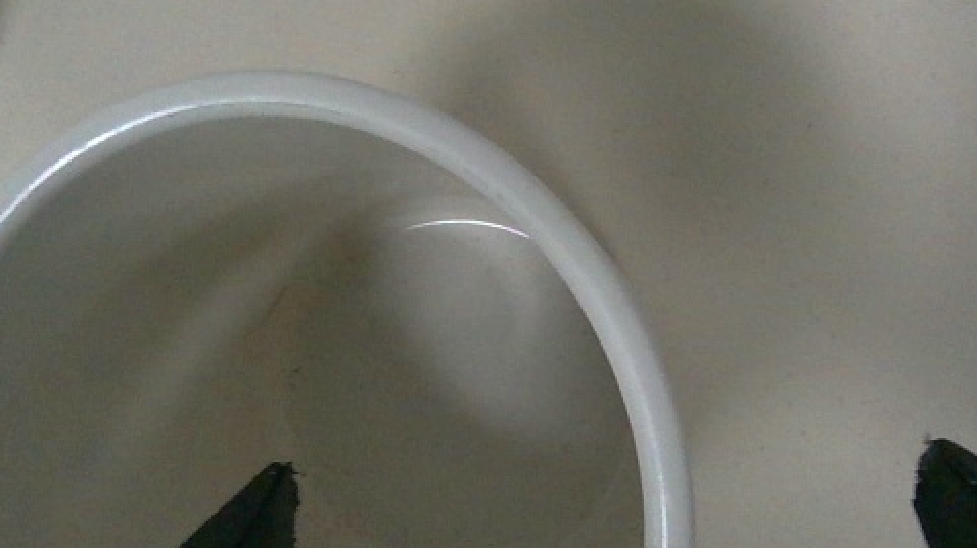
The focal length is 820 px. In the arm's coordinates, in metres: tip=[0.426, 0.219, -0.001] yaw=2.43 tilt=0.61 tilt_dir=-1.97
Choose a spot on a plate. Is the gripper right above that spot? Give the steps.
Plate: pixel (832, 93)
Spot straight below the gripper: (610, 416)
Gap right in the image ~ 0.042 m
Gap up in the image ~ 0.064 m
Image right, in the arm's axes = (cos(yaw), sin(yaw)) = (cos(2.43), sin(2.43)) = (-0.757, 0.653)
Image up, in the arm's axes = (-sin(yaw), cos(yaw)) = (-0.653, -0.757)
Move = gap right * image right + gap up * image up = 0.042 * (-0.757, 0.653) + 0.064 * (-0.653, -0.757) = (-0.074, -0.021) m
New position = tip + move = (0.426, 0.219) + (-0.074, -0.021) = (0.352, 0.198) m
Length of the move = sqrt((-0.074)**2 + (-0.021)**2) = 0.077 m
Lined up (within 0.02 m)? 0.077 >= 0.02, so no
